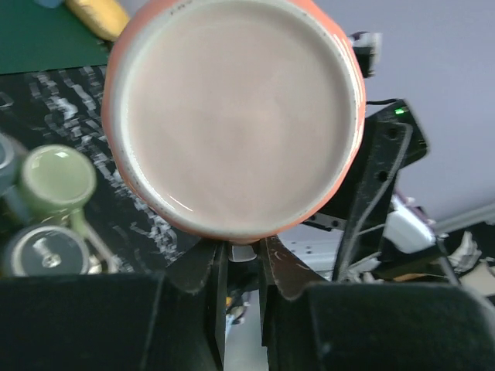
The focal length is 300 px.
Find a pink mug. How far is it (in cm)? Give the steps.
Position in the image: (234, 100)
Endpoints: (103, 121), (363, 121)
Span in pixels = 363 − 103 = 260 px
True span ≈ 7.2 cm
Distance from the camera = focal length × true span / span in pixels = 300 × 7.2 / 260 = 8.3 cm
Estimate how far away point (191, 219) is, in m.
0.095
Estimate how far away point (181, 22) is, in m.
0.073
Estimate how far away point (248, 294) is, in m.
0.689
